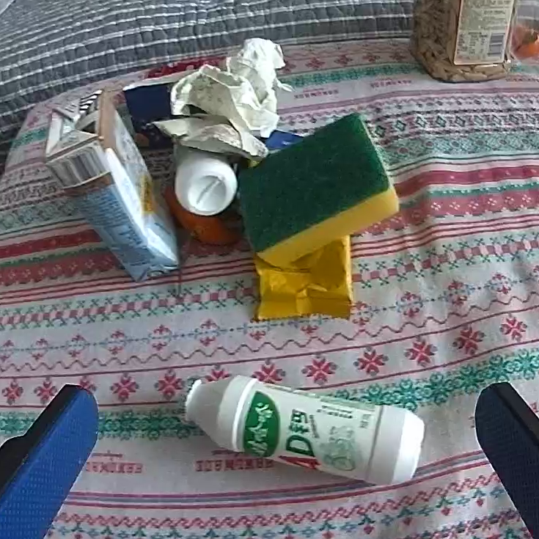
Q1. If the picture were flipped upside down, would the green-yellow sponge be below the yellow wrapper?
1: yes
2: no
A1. 1

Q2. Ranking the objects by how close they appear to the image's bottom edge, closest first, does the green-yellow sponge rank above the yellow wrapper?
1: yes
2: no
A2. 2

